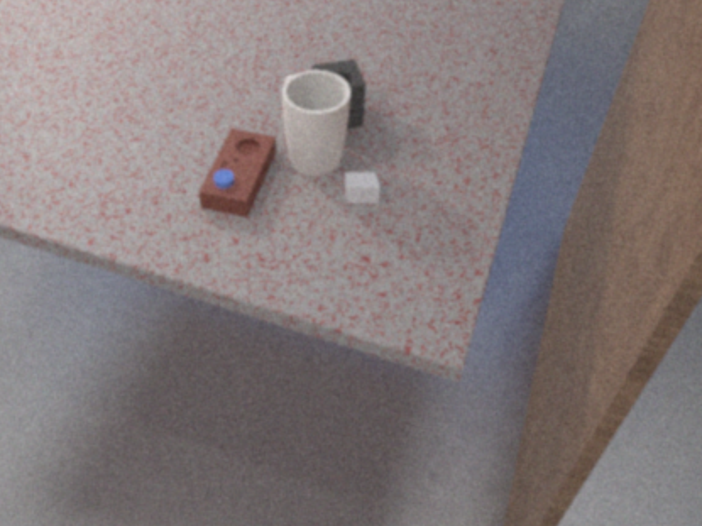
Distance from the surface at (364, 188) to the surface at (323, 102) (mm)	143
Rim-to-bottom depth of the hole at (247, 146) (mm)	10
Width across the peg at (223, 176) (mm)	26
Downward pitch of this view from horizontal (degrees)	51
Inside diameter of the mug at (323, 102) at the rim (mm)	81
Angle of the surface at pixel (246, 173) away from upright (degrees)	89
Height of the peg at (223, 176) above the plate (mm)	10
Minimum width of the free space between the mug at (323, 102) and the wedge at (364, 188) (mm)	15
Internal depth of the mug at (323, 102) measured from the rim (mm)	118
